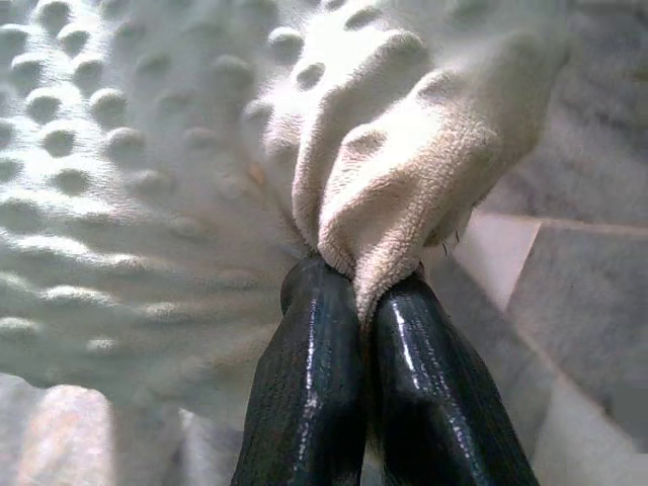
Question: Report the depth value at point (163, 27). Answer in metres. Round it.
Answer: 0.12 metres

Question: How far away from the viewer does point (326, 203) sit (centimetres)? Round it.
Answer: 9 centimetres

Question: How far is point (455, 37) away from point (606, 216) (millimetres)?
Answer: 459 millimetres

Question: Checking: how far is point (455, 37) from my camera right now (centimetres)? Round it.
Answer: 9 centimetres

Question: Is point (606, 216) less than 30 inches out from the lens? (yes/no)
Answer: yes

